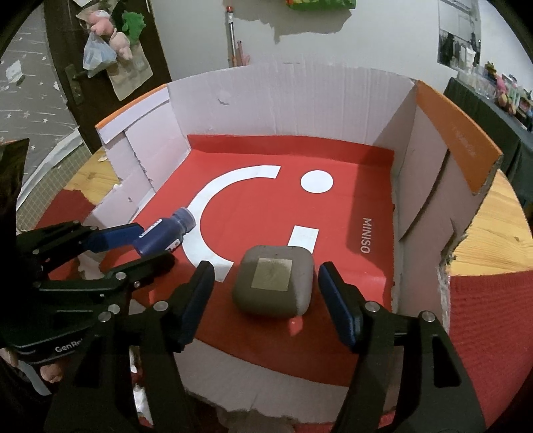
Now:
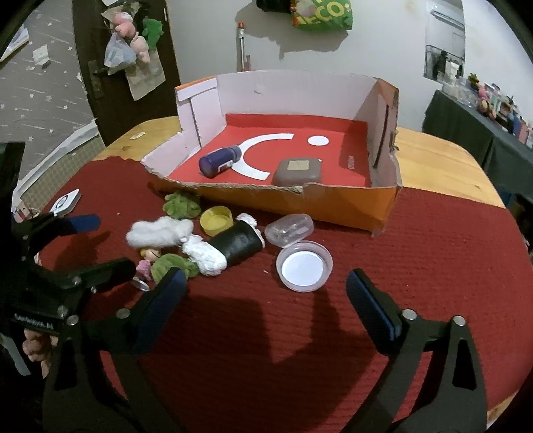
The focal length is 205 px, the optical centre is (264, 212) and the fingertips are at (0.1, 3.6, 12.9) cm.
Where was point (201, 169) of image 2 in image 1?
[140, 253]
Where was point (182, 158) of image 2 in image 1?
[131, 213]
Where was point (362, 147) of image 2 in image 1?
[385, 191]
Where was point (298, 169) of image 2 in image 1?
[269, 287]
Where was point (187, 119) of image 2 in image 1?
[124, 162]
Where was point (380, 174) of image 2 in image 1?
[410, 263]
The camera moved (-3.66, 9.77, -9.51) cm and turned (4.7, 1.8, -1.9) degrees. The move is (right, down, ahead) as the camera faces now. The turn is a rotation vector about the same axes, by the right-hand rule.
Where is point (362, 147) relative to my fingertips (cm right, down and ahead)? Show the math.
Match in image 1: (385, 191)
Lens distortion: too large to triangulate
Depth by eye ≈ 27.1 cm
Right of the camera ≈ 14.7 cm
Down from the camera ≈ -9.7 cm
From the fingertips = (right, down, depth) - fingertips = (14.7, -9.7, 27.1) - (0.1, 3.6, 12.9) = (14.6, -13.3, 14.2) cm
Between the fingers? no
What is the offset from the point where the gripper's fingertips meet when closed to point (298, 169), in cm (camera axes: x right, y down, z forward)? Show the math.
Match in image 1: (269, 287)
Lens distortion: small
With the camera's turn undone = (269, 287) rotated by (-4.7, -1.8, 1.9) degrees = (260, 307)
Disparity in y = 307 - 169 = 138 px
Pixels from centre = 307 - 212 = 95 px
Depth = (focal length * move down - pixels from centre * move ahead) / disparity = (205 * 9.77 - 95 * (-9.51)) / 138 = (2002.85 - (-903.45)) / 138 = 2906.3 / 138 = 21.1 cm
Right of the camera ≈ 3.6 cm
Down from the camera ≈ -4.5 cm
From the fingertips = (right, down, depth) - fingertips = (3.6, -4.5, 21.1) - (0.1, 3.6, 12.9) = (3.5, -8.1, 8.2) cm
Between the fingers? no
